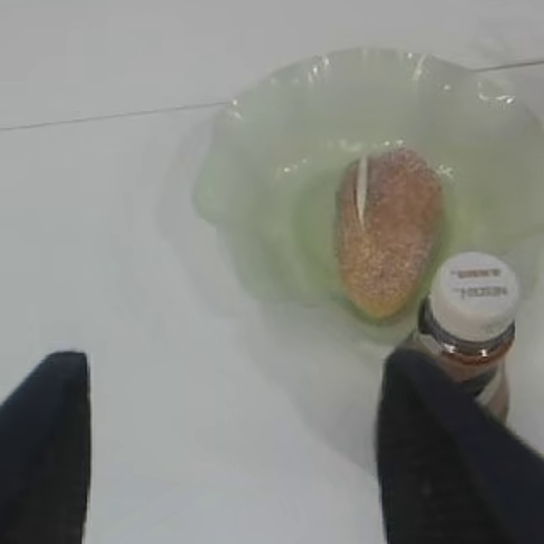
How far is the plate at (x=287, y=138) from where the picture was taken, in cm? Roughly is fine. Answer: I'd say 56 cm.
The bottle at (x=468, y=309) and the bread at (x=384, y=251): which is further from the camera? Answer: That would be the bread.
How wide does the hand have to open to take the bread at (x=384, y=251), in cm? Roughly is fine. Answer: It's about 5 cm across.
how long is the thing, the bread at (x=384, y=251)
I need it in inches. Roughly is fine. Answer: It comes to about 4 in.
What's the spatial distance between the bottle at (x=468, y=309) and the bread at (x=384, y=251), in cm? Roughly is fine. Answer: Somewhere around 15 cm.
